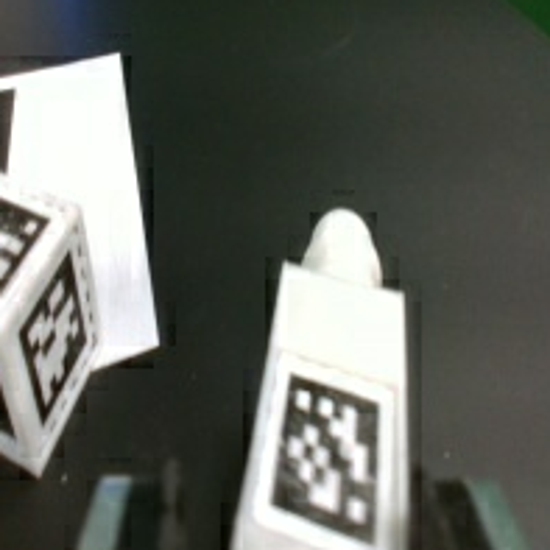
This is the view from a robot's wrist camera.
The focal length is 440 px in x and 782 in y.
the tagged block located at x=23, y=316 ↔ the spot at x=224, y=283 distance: 6.6 centimetres
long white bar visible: 1
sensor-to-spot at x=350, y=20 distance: 26.7 centimetres
